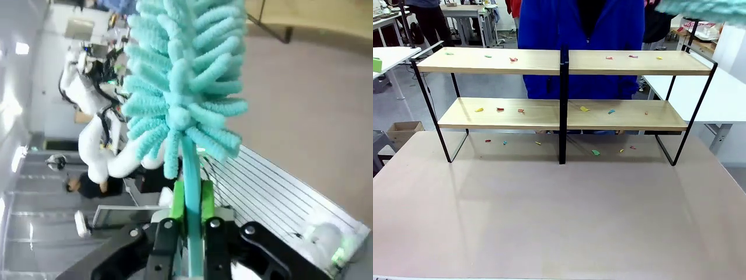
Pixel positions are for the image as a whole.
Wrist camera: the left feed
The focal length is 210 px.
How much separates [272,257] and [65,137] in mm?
7027

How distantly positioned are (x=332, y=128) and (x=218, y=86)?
1.807ft

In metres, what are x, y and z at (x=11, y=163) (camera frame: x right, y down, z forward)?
(-4.170, 0.470, 3.759)

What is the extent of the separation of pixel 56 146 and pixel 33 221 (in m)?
3.070

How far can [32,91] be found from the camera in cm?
482.7

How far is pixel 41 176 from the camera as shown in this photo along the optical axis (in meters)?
3.801

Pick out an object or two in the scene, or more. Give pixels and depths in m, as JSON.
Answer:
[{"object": "teal duster", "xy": [184, 76], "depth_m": 0.101}]

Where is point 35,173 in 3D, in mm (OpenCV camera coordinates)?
(-3354, 645, 3799)

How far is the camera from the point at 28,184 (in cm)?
350.6

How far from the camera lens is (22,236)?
2700 millimetres

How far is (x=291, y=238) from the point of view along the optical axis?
0.713m

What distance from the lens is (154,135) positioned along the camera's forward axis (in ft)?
0.383

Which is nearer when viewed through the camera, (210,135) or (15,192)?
(210,135)

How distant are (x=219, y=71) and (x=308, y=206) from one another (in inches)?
30.03

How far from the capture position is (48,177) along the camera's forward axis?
3851mm

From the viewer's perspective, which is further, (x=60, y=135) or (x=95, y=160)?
(x=60, y=135)

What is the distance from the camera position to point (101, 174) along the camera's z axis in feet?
3.403

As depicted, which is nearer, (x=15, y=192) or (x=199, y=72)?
(x=199, y=72)
